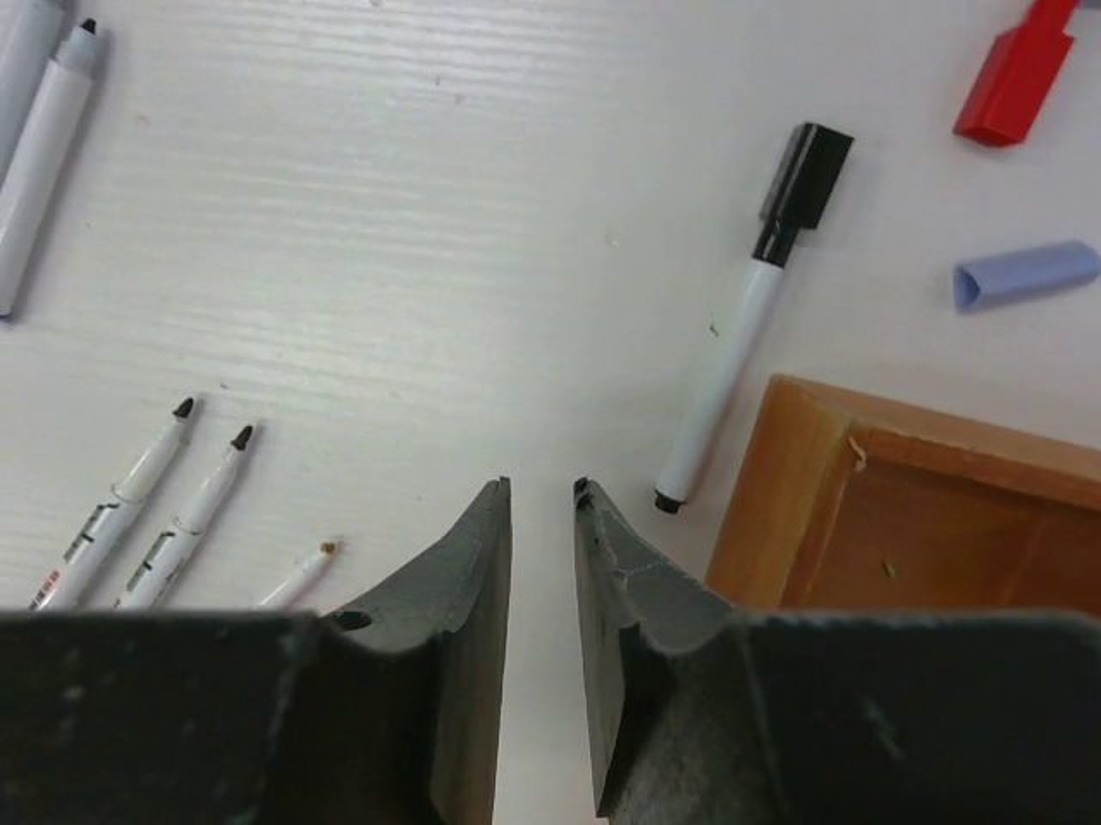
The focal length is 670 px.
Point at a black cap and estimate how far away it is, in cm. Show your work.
Pixel: (816, 153)
Opposite edges: (771, 262), (827, 127)
Size in pixels = √((827 − 771)² + (262 − 127)²) = 146 px
Real size ≈ 3.3 cm
Distance from the camera = focal length × real size / size in pixels = 670 × 3.3 / 146 = 15.1 cm
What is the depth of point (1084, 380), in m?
0.18
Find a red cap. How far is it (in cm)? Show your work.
Pixel: (1026, 59)
Opposite edges: (989, 53), (1051, 83)
Size in pixels = √((1051 − 989)² + (83 − 53)²) = 69 px
Real size ≈ 1.5 cm
Distance from the camera = focal length × real size / size in pixels = 670 × 1.5 / 69 = 14.6 cm
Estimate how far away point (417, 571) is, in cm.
9.3
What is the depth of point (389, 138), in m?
0.17
